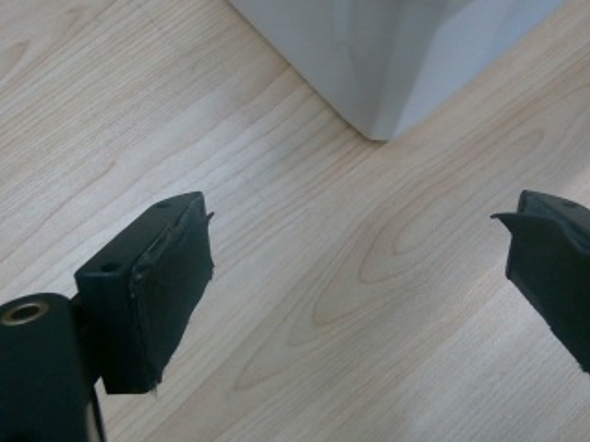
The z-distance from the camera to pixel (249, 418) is 18 cm.
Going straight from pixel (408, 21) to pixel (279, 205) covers 11 cm.
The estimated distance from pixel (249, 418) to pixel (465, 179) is 16 cm.
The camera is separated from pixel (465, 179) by 20 cm.
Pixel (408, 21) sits 12 cm from the camera.
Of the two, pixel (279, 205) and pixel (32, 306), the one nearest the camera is pixel (32, 306).
